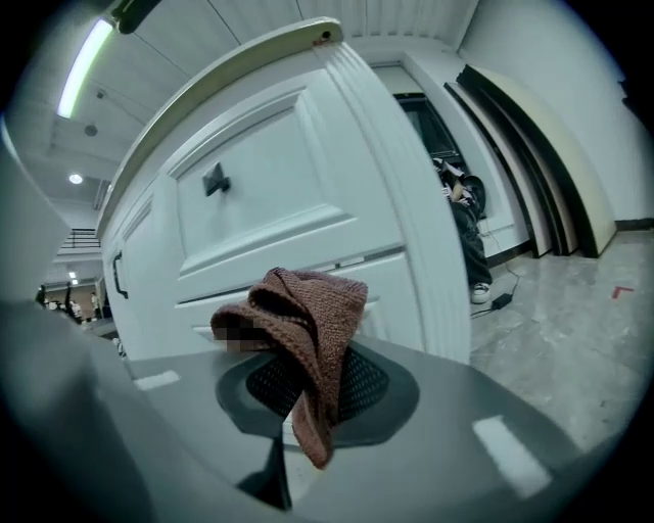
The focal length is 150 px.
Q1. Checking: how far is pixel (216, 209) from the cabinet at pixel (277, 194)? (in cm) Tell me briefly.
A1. Somewhere around 8.0 cm.

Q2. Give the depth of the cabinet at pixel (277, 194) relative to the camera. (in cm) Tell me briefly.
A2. Estimated at 13.4 cm.

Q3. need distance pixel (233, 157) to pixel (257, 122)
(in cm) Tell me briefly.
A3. ~4.9 cm

